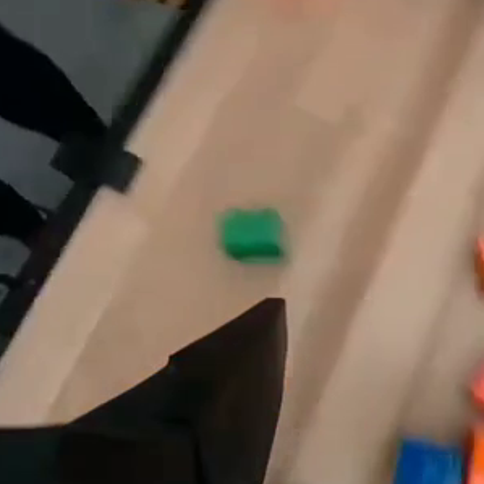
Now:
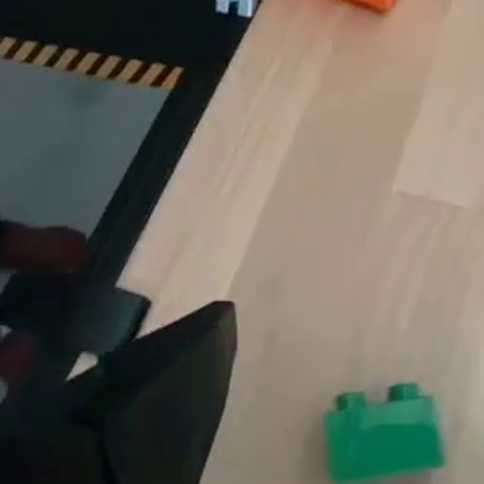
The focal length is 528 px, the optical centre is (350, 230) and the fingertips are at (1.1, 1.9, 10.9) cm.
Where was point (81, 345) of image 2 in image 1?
[101, 181]
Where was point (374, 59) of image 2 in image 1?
[296, 19]
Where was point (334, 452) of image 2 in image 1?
[225, 234]
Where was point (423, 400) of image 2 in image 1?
[280, 222]
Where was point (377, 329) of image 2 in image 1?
[270, 184]
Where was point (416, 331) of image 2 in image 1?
[288, 184]
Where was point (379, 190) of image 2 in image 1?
[285, 104]
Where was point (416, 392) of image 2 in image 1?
[277, 216]
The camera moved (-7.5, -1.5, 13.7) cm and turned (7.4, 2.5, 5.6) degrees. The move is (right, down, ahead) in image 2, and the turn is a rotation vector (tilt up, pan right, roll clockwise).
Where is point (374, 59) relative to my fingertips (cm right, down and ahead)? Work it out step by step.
Match in image 1: (296, 19)
Lens distortion: small
With the camera's turn undone = (296, 19) rotated by (-7.4, -2.5, -5.6) degrees = (259, 101)
Shift in x = 259 - 374 = -115 px
Pixels from centre = 259 - 350 = -91 px
Depth = (focal length * move right - pixels from centre * move ahead) / shift = (528 * (-7.5) - (-91) * 13.7) / (-115) = (-3960 - (-1246.7)) / (-115) = -2713.3 / (-115) = 23.6 cm
Right of the camera = (x - centre x) * depth / focal length = (374 - 350) * 23.6 / 528 = 1.1 cm
Down from the camera = (y - centre y) * depth / focal length = (59 - 230) * 23.6 / 528 = -7.6 cm
Offset = (right, down, depth) - fingertips = (1.1, -7.6, 23.6) - (1.1, 1.9, 10.9) = (0.0, -9.5, 12.7) cm
Between the fingers? no
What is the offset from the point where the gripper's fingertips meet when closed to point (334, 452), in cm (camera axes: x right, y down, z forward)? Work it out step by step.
Match in image 1: (225, 234)
Lens distortion: small
With the camera's turn undone = (225, 234) rotated by (-7.4, -2.5, -5.6) degrees = (203, 317)
Shift in y = 317 - 452 = -135 px
Pixels from centre = 317 - 230 = 87 px
Depth = (focal length * move down - pixels from centre * move ahead) / shift = (528 * (-1.5) - 87 * 13.7) / (-135) = (-792 - 1191.9) / (-135) = -1983.9 / (-135) = 14.7 cm
Right of the camera = (x - centre x) * depth / focal length = (334 - 350) * 14.7 / 528 = -0.4 cm
Down from the camera = (y - centre y) * depth / focal length = (452 - 230) * 14.7 / 528 = 6.2 cm
Offset = (right, down, depth) - fingertips = (-0.4, 6.2, 14.7) - (1.1, 1.9, 10.9) = (-1.5, 4.3, 3.8) cm
Between the fingers? no
